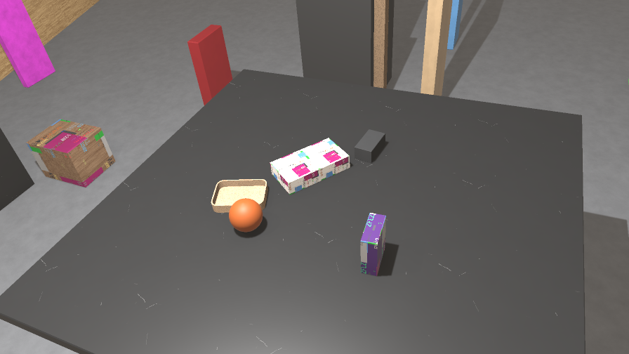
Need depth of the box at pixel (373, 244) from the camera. 0.829 m.
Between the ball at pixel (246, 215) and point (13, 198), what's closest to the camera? The ball at pixel (246, 215).
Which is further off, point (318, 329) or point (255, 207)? Point (255, 207).
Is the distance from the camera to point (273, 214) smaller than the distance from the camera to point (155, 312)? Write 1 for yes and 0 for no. 0
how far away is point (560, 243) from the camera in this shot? 0.912 m.
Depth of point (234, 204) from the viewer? 0.972 m.
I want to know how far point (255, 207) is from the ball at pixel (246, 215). 0.028 m.
